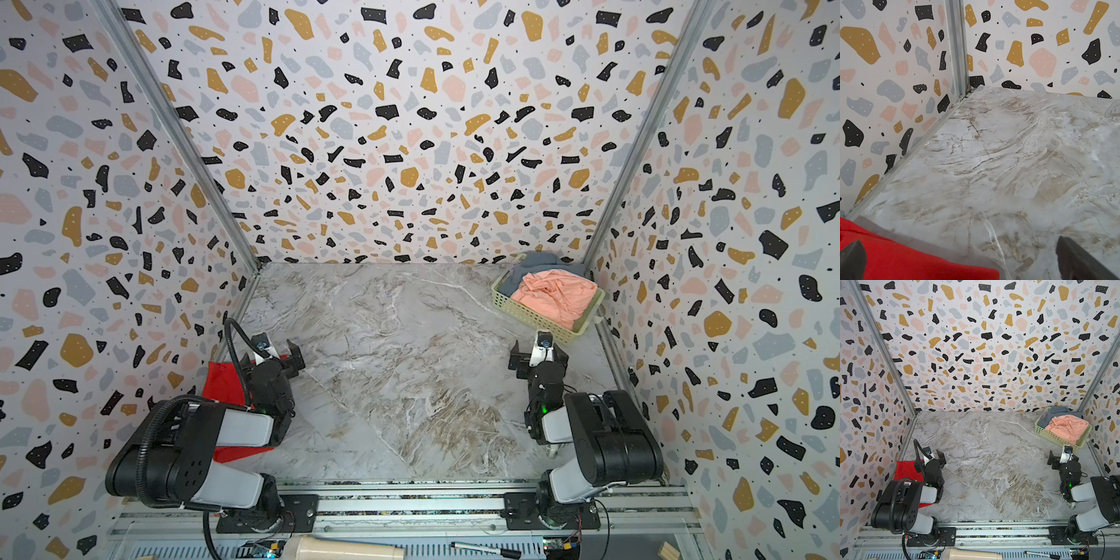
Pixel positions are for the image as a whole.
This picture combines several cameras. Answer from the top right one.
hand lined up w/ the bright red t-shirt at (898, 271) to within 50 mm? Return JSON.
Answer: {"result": false}
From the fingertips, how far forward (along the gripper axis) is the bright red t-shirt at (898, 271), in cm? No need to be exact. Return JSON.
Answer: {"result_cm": 5}
